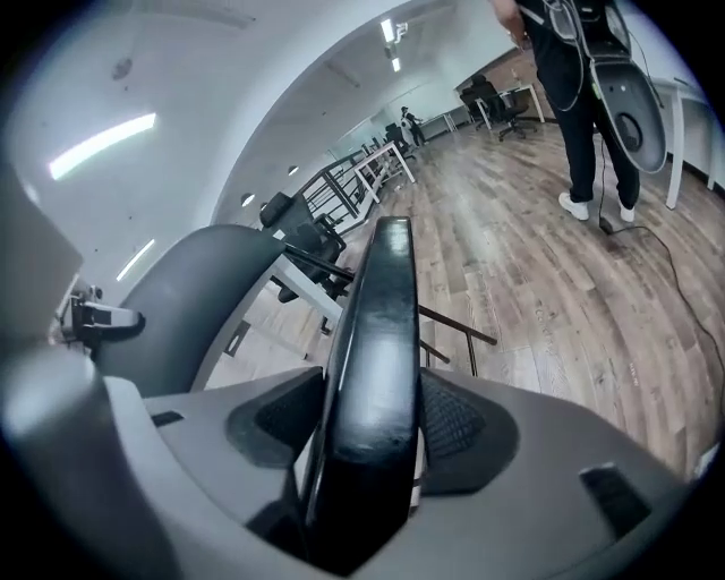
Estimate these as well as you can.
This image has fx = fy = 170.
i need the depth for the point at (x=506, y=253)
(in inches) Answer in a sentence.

In camera coordinates, the point at (x=506, y=253) has a depth of 31.5 in.

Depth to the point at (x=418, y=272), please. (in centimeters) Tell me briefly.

The point at (x=418, y=272) sits 115.9 cm from the camera.

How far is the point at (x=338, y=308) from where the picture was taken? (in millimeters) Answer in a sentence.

In this image, the depth of the point at (x=338, y=308) is roughly 659 mm.

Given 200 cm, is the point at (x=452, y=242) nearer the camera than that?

yes

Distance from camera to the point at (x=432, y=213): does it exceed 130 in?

no

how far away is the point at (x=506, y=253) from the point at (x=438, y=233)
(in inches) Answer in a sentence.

In the real scene, the point at (x=438, y=233) and the point at (x=506, y=253) are separated by 23.1 in, point to point.

